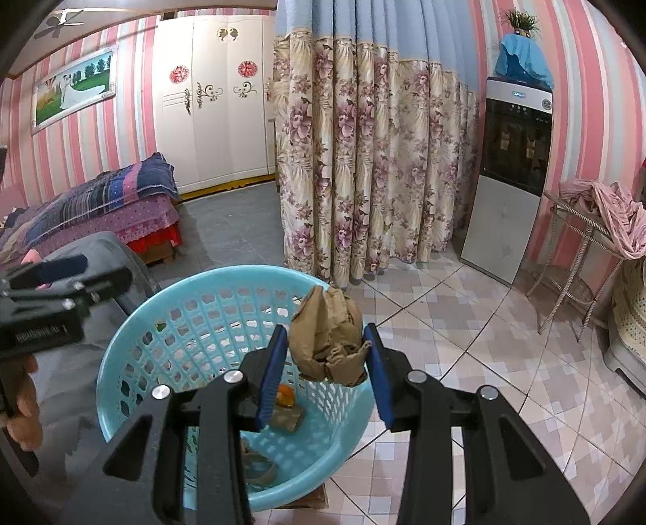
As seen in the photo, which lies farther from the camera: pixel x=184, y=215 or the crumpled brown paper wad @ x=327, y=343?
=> Pixel x=184, y=215.
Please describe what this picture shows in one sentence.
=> A gripper holds a crumpled brown item above a light blue perforated basket in a home with striped pink walls, a floral curtain, a bed and a pale wardrobe.
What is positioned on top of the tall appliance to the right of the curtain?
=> A blue cloth-draped object with a plant
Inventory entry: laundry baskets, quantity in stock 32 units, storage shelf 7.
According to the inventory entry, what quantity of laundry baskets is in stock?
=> The quantity of laundry baskets in stock is 32 units.
